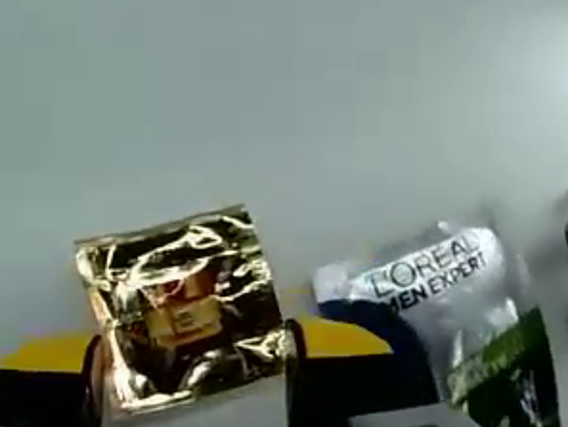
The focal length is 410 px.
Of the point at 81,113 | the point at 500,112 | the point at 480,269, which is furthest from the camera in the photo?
the point at 500,112

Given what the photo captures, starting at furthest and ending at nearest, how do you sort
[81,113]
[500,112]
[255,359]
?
1. [500,112]
2. [81,113]
3. [255,359]

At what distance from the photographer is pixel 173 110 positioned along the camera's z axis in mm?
174

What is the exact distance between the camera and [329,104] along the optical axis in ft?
0.64

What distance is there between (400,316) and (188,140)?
0.12m

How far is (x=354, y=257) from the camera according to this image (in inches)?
6.73

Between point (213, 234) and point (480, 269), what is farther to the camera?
point (480, 269)

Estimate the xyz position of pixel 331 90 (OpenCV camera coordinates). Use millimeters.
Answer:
(26, -60, 199)

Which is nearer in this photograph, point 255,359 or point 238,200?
point 255,359

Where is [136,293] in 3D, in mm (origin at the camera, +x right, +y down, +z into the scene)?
(-44, 26, 119)

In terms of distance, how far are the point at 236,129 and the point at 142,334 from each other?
100 mm

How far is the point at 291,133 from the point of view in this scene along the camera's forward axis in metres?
0.18

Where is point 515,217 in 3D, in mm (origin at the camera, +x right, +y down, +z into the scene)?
(132, 8, 203)

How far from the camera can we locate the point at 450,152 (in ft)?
0.67

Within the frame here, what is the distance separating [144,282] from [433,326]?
12.2cm

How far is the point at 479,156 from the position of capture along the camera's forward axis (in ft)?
0.69

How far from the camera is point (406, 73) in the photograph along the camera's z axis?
0.22 meters

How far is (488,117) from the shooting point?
0.22m

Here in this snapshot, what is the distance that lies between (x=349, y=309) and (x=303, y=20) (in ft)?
0.51

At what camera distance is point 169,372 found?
114mm

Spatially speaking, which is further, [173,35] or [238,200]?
[173,35]

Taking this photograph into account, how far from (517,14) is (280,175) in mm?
285

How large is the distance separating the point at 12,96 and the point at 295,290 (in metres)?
0.16
